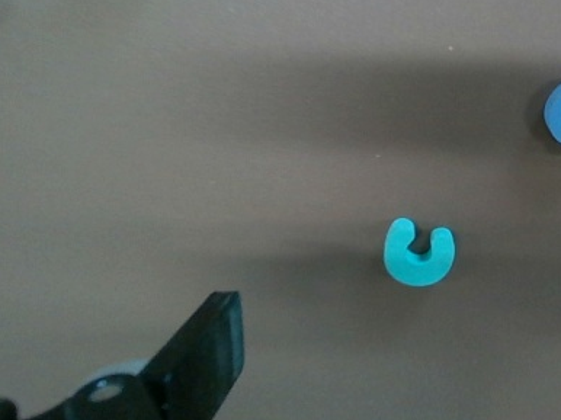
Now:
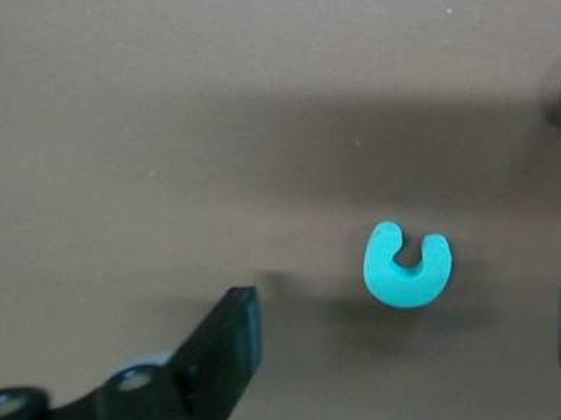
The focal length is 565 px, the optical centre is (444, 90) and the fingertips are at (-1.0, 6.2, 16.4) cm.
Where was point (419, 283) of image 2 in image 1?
[429, 267]
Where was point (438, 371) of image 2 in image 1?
[445, 335]
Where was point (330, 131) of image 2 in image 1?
[354, 147]
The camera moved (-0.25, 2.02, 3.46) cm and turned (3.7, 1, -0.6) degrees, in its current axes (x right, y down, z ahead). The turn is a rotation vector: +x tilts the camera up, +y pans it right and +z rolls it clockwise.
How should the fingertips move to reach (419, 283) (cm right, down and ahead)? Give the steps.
Same point in image 1: (429, 267)
Lens distortion: small
Without the rotation = (429, 267) rotated by (-3.7, -1, 0.6) degrees = (417, 308)
Parallax in y = 308 - 283 = 25 px
Pixels from centre = 308 - 90 = 218 px
Depth = (focal length * move down - pixels from centre * move ahead) / parallax = (565 * 2.02 - 218 * 3.46) / 25 = (1141.3 - 754.28) / 25 = 387.02 / 25 = 15.5 cm
Right of the camera = (x - centre x) * depth / focal length = (419 - 444) * 15.5 / 565 = -0.7 cm
Down from the camera = (y - centre y) * depth / focal length = (283 - 90) * 15.5 / 565 = 5.3 cm
Offset = (right, down, depth) - fingertips = (-0.7, 5.3, 15.5) - (-1.0, 6.2, 16.4) = (0.3, -0.9, -0.9) cm
Between the fingers? maybe
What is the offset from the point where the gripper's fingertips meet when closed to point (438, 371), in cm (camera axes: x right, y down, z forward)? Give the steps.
Same point in image 1: (445, 335)
Lens distortion: small
Without the rotation = (445, 335) rotated by (-3.7, -1, 0.6) degrees = (432, 380)
Parallax in y = 380 - 371 = 9 px, too small to triangulate
Estimated depth ~ 17.1 cm
Right of the camera = (x - centre x) * depth / focal length = (438 - 444) * 17.1 / 565 = -0.2 cm
Down from the camera = (y - centre y) * depth / focal length = (371 - 90) * 17.1 / 565 = 8.5 cm
Offset = (right, down, depth) - fingertips = (-0.2, 8.5, 17.1) - (-1.0, 6.2, 16.4) = (0.8, 2.3, 0.7) cm
Between the fingers? no
